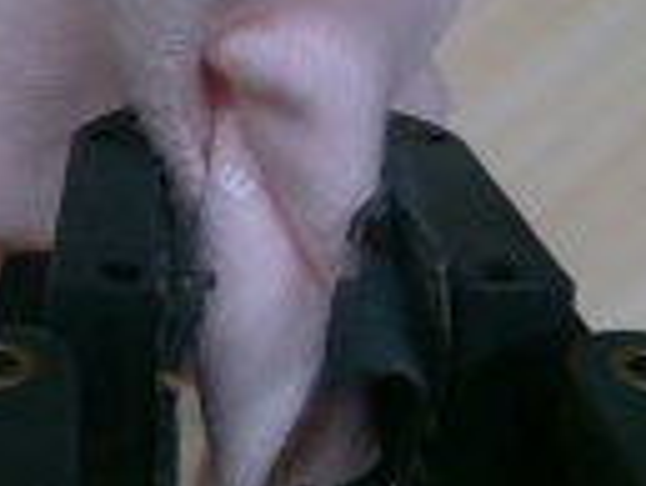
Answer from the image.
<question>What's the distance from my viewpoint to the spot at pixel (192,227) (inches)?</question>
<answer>3in</answer>
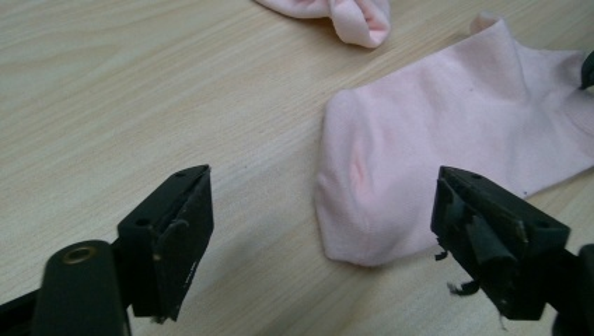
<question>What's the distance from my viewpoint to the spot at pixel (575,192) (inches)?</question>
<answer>5in</answer>
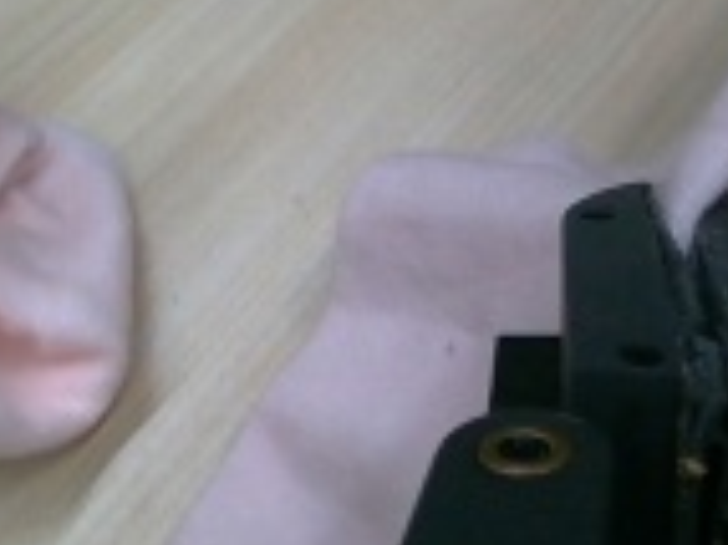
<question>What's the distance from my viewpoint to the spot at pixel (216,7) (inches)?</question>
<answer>8in</answer>
